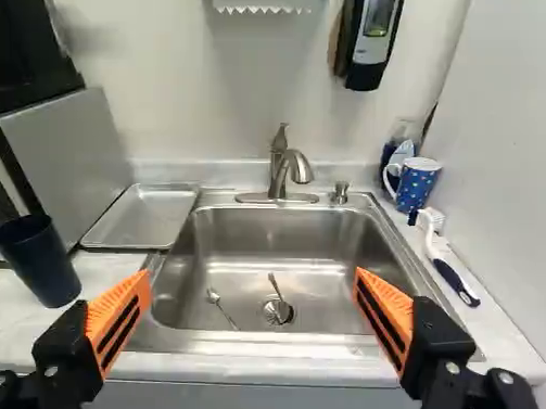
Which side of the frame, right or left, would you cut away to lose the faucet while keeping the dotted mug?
left

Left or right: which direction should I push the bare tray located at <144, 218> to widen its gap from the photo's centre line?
left

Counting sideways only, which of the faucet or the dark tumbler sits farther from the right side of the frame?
the dark tumbler

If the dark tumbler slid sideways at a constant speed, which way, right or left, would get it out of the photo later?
right

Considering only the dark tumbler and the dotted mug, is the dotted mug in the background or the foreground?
the background

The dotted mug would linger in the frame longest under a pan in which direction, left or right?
right

